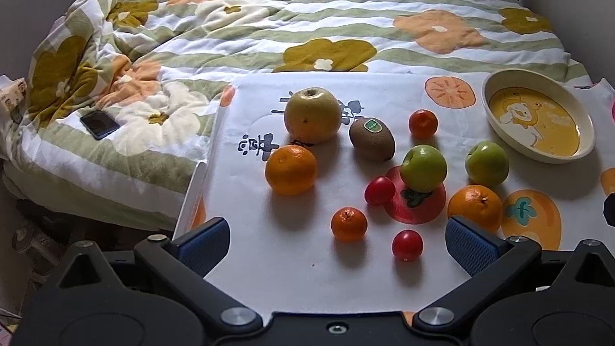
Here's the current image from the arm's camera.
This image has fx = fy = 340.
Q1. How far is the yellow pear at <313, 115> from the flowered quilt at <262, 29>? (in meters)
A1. Somewhere around 0.742 m.

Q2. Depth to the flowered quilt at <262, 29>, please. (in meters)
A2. Looks like 1.031 m.

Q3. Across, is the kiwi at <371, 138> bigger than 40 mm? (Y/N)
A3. Y

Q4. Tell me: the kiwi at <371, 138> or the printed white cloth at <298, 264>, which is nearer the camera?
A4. I'd say the printed white cloth.

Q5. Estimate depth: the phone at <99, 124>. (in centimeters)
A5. Close to 73.8 cm.

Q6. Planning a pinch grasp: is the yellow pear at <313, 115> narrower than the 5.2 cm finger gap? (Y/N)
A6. N

